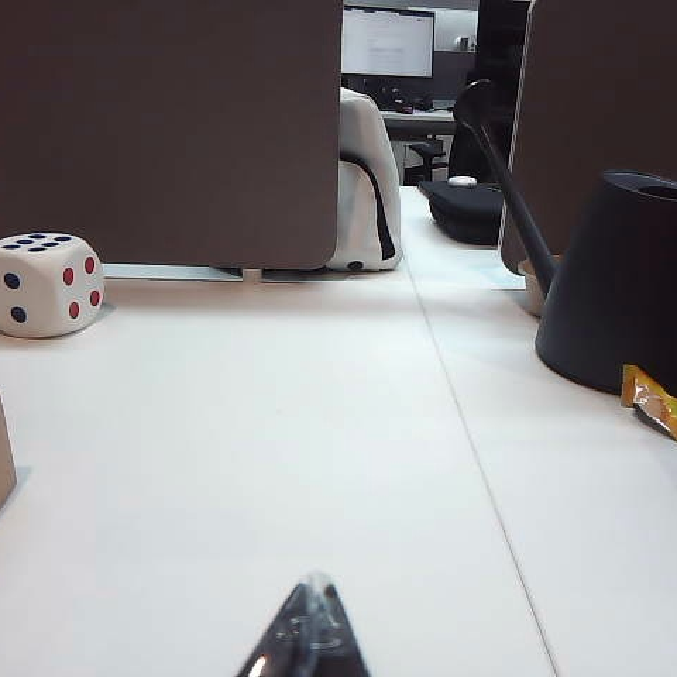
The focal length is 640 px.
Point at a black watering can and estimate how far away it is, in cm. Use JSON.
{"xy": [625, 292], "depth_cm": 52.7}
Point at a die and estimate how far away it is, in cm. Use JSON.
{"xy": [38, 278], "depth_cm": 56.9}
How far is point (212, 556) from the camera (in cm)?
34.8
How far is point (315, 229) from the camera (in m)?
0.745
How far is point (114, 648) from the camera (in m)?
0.292
